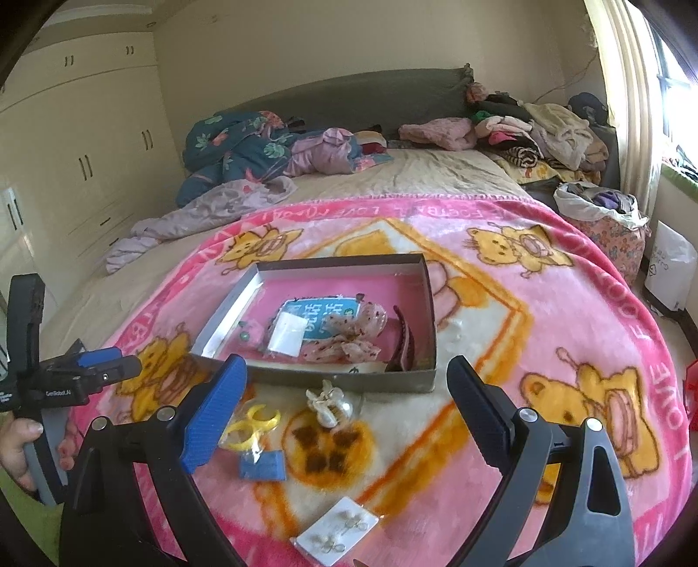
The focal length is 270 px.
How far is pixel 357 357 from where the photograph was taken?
0.272m

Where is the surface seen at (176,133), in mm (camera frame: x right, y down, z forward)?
(-1835, -1646, 2098)

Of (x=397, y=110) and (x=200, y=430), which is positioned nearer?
(x=200, y=430)

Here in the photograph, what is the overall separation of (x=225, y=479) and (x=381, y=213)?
2.078ft

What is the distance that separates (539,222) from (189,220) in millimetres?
1193

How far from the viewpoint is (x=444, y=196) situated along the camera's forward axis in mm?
708

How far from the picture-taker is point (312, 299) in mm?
414

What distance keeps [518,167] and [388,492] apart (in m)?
1.573

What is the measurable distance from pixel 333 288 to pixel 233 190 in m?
0.821

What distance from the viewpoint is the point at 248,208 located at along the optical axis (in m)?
0.893

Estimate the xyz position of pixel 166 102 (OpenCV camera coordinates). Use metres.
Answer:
(-1.930, -1.976, 1.866)

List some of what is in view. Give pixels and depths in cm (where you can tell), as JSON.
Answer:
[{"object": "small earring card", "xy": [336, 530]}, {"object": "box", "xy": [314, 380], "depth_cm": 26.7}, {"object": "cardboard tray", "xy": [430, 375], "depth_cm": 23.9}, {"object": "blanket", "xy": [545, 314], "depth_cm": 29.9}]

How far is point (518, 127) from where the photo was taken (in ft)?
3.576

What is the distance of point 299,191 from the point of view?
1054 mm

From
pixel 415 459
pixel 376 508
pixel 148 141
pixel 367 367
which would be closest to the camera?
pixel 376 508

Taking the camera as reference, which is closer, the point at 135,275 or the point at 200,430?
the point at 200,430

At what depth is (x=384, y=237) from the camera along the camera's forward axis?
551 mm

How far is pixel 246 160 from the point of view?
1.170 meters
